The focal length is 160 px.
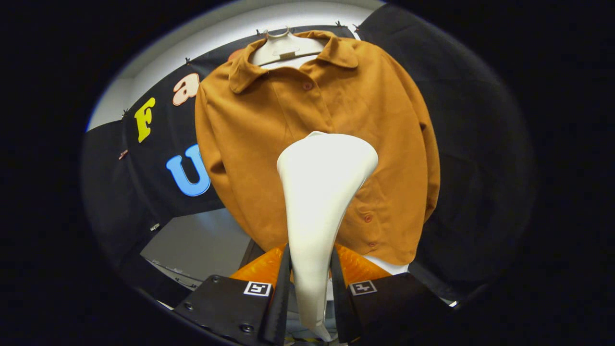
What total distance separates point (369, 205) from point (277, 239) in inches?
7.32

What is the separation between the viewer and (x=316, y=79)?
0.194 metres

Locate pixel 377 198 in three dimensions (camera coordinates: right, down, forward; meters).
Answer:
(0.119, 0.040, 0.265)

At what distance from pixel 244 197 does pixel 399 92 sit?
34.9 centimetres

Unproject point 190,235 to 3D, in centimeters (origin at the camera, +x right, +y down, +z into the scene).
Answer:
(-36.0, 19.2, 33.4)

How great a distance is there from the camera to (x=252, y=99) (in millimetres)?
210

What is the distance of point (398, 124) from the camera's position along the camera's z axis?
0.732 ft

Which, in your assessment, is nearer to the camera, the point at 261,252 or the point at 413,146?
the point at 413,146

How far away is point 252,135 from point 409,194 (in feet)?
1.005

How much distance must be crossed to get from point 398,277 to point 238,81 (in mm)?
327

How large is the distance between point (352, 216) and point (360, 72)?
11.48 inches

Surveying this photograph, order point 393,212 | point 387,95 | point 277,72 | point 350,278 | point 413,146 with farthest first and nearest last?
point 393,212 → point 413,146 → point 387,95 → point 277,72 → point 350,278

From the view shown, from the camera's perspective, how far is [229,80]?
0.633 feet

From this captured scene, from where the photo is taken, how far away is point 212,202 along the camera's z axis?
2.681ft

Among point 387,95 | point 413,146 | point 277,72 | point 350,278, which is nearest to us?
point 350,278

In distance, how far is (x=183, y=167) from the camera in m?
0.716

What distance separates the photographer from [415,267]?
2.580 ft

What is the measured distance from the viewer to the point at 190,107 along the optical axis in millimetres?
600

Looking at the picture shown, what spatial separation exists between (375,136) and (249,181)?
226mm

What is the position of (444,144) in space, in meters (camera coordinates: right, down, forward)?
(0.626, -0.187, 0.526)

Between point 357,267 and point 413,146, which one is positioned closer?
point 357,267

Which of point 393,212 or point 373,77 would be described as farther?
point 393,212

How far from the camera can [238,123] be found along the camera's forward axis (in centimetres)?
22.4
